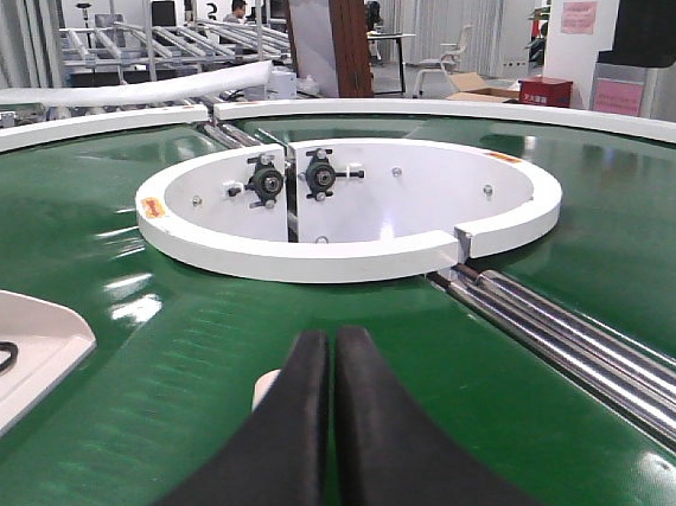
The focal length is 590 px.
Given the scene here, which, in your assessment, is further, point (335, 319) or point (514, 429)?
point (335, 319)

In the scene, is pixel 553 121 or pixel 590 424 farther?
pixel 553 121

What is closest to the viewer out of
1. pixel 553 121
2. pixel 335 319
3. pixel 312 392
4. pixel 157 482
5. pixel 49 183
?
pixel 312 392

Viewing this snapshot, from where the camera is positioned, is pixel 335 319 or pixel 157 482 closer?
pixel 157 482

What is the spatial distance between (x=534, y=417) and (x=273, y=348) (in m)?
0.229

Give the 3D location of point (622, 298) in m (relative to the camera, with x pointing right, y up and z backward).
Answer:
(0.303, -0.048, -0.640)

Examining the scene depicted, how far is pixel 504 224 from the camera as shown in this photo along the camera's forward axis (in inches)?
28.65

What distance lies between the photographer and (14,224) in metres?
0.840

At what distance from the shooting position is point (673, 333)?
1.884 ft

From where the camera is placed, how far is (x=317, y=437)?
8.8cm

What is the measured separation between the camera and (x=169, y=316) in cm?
59.8

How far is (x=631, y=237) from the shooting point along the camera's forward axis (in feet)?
2.619

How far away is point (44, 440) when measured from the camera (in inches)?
17.20

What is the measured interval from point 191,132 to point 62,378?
3.345 feet

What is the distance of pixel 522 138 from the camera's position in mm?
1372

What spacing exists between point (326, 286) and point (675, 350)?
339 mm

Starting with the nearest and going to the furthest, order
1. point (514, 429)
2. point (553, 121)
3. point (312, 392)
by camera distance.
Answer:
1. point (312, 392)
2. point (514, 429)
3. point (553, 121)

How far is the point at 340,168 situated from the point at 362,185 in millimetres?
55

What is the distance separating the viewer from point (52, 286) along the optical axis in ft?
2.178

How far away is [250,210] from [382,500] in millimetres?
1054

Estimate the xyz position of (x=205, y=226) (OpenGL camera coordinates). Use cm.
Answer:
(-22.8, 4.5, -100.9)

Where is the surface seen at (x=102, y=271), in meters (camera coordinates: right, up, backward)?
(-0.279, -0.022, -0.694)

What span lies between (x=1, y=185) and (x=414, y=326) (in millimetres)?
813
